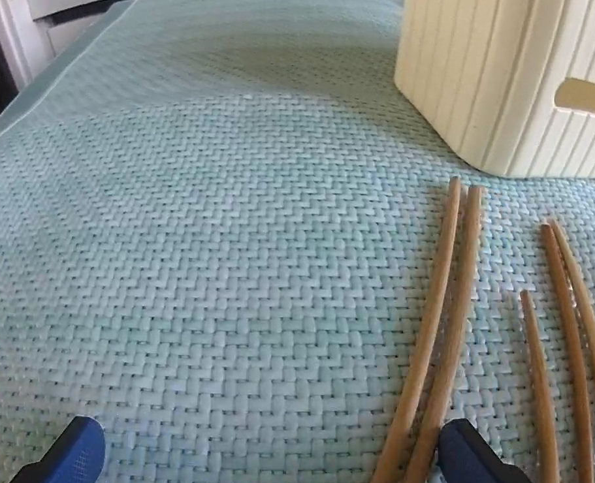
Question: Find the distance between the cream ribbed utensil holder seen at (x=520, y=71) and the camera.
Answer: Approximately 15.6 cm.

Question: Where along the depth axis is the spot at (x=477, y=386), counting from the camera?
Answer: That's 12.2 cm.

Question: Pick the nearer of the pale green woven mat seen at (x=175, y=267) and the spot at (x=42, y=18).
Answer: The pale green woven mat seen at (x=175, y=267), by the look of it.

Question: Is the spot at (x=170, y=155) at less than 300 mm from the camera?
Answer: Yes.

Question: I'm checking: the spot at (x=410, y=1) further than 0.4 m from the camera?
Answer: No.

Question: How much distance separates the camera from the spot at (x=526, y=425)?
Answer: 11.1 cm from the camera.

